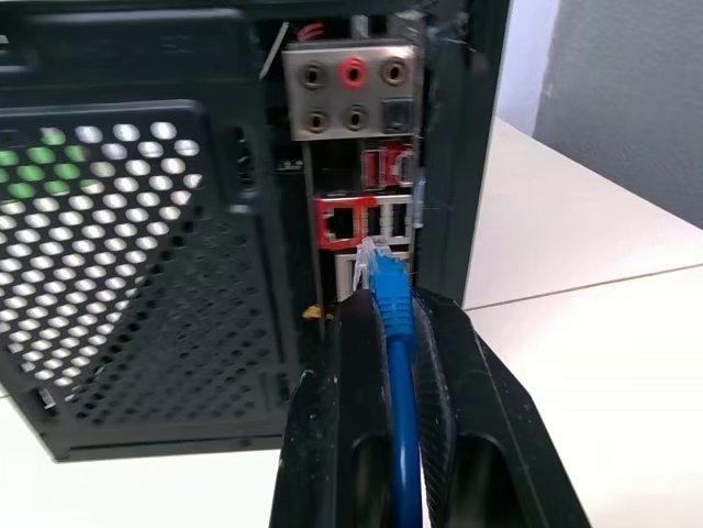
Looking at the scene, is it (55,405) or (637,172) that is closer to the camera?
(55,405)

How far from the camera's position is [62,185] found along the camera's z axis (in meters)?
0.134

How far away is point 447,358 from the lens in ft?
0.222

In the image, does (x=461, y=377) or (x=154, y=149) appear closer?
(x=461, y=377)

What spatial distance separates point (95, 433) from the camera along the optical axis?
0.669 feet

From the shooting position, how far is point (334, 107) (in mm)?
130

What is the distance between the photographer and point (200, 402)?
0.648ft

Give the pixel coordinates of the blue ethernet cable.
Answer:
(395, 362)

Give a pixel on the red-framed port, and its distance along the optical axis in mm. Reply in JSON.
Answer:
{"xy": [339, 223], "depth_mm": 153}

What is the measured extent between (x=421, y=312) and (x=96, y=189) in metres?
0.112

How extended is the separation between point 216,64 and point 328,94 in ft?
0.105

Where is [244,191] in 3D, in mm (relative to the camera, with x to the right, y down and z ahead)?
(-33, -23, 142)

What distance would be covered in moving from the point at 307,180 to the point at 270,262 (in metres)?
0.033

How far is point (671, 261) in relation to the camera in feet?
1.135

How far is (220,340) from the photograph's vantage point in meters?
0.177

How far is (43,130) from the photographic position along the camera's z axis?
124 millimetres

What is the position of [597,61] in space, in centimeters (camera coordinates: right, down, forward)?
(33.6, -26.8, 57.0)

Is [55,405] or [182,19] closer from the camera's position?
[182,19]

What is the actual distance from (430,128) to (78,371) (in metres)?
0.170
